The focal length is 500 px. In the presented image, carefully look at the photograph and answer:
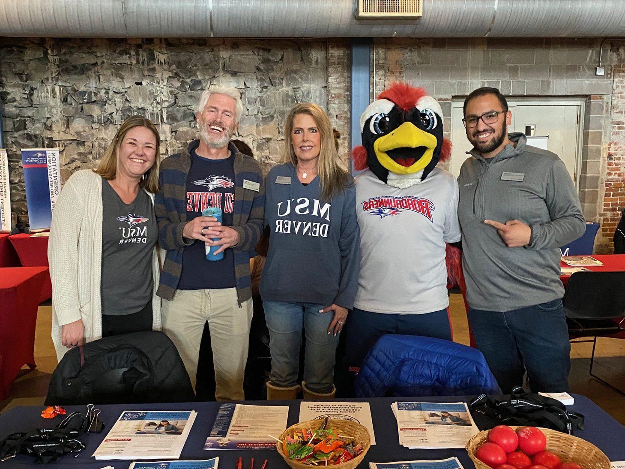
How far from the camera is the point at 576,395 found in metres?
1.44

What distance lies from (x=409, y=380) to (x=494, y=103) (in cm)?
117

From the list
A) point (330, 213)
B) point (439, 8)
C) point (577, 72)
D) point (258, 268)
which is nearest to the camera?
point (330, 213)

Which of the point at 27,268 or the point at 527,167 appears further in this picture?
the point at 27,268

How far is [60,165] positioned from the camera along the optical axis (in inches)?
229

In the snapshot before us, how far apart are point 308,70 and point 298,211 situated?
4381mm

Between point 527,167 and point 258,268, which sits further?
point 258,268

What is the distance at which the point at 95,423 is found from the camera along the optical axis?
1249 mm

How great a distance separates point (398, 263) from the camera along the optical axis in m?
1.98

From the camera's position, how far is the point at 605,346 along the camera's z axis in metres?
3.81

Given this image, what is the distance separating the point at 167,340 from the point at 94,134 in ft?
16.6

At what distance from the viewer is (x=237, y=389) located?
7.07ft

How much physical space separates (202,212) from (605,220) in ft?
20.5

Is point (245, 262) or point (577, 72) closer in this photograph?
point (245, 262)

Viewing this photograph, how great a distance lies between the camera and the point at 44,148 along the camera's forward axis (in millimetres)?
5069

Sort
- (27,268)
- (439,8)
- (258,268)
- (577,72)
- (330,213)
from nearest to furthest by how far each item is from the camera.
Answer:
(330,213), (258,268), (27,268), (439,8), (577,72)

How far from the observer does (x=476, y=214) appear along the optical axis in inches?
82.2

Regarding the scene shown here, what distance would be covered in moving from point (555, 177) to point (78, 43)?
559 cm

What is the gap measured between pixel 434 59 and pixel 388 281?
4776mm

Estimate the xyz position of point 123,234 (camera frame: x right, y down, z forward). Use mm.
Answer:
(-765, -1, 1978)

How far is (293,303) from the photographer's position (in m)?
2.08

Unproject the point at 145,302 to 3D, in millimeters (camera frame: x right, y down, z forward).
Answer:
(-696, 284, 2038)

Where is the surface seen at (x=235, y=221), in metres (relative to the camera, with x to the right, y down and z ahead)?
(-0.32, -0.05, 2.08)
